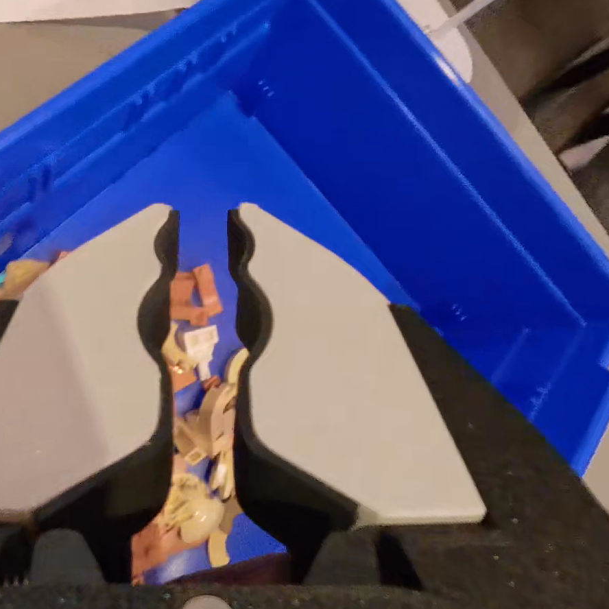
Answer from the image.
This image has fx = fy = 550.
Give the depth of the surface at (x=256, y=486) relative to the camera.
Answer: 7.6 cm
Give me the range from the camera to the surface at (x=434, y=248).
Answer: 29.1 cm
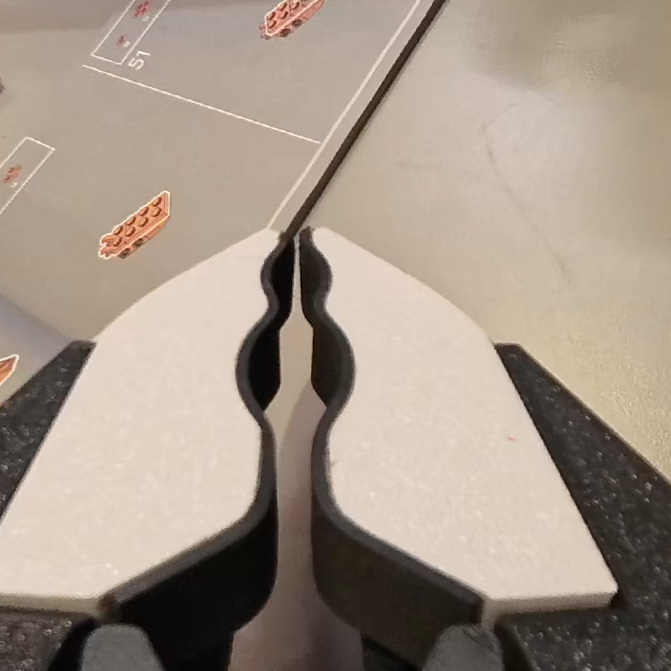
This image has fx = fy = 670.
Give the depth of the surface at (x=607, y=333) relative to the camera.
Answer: 15.5 cm
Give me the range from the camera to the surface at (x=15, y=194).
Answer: 22.7 cm
